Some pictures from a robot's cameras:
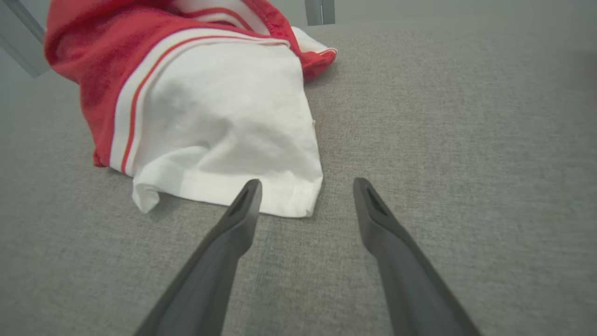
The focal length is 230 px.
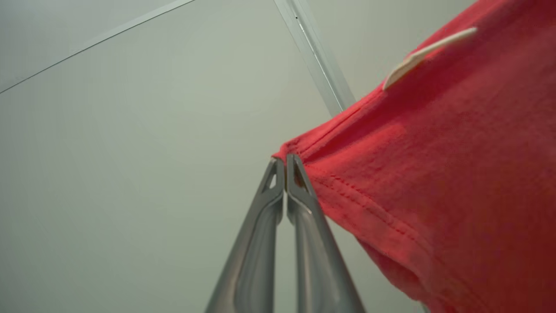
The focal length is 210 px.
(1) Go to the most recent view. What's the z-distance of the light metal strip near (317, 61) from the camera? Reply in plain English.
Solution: Around 51.4 centimetres.
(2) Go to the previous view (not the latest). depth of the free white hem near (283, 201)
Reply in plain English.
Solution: That's 12.8 centimetres.
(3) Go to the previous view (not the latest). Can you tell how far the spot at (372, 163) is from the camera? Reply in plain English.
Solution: Approximately 13.5 centimetres.
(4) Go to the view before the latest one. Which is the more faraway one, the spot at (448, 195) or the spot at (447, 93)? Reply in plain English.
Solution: the spot at (447, 93)
